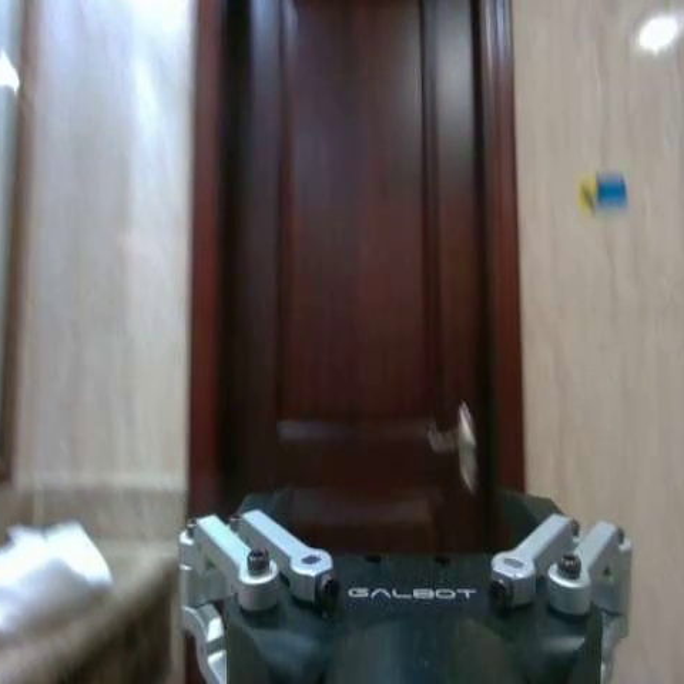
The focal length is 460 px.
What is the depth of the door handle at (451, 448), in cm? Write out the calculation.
True span: about 10.2 cm
Edge pixels: (434, 450), (475, 447)
Span in pixels = sqrt((475 - 434)^2 + (450 - 447)^2) = 41 px
Distance from the camera = focal length * true span / span in pixels = 460 * 10.2 / 41 = 114.4 cm
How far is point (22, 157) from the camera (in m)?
1.041
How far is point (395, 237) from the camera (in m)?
1.209
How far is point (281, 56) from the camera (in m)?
1.250
